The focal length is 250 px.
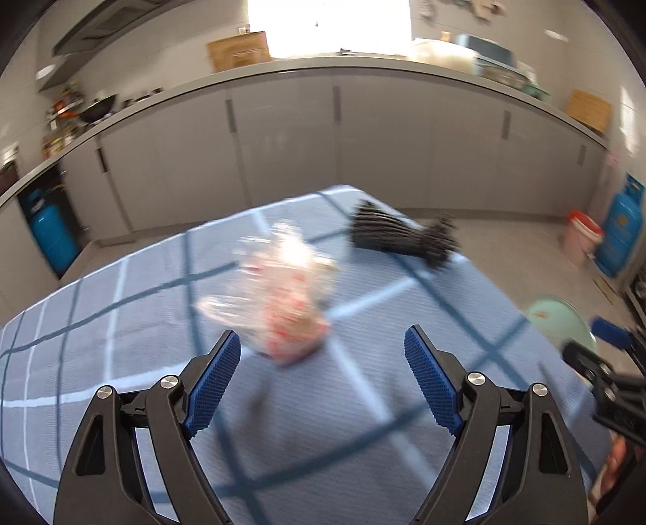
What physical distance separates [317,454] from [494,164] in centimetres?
134.5

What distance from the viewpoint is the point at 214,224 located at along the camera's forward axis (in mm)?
321

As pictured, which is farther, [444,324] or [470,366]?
[444,324]

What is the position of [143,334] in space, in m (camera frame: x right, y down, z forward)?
(-0.169, 0.066, 0.188)

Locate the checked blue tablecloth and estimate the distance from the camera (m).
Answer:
(121, 323), 0.197 m

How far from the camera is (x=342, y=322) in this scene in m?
0.201

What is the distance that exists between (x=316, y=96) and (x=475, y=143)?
74.2cm

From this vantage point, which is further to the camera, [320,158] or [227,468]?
[320,158]

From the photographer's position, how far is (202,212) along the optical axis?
3.732 feet

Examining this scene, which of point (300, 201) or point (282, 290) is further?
point (300, 201)

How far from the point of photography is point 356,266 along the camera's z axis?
0.817 ft

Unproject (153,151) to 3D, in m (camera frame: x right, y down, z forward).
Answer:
(-0.782, -0.536, 0.892)

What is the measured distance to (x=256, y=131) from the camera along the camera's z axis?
0.892 m

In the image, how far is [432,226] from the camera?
0.229 m

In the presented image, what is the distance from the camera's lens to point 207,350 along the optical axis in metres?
0.182

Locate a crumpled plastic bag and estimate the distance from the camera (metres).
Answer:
(283, 291), 0.163 metres

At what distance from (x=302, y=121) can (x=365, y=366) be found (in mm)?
957

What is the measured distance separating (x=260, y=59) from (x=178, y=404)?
1481 millimetres

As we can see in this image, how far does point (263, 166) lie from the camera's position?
1.000m
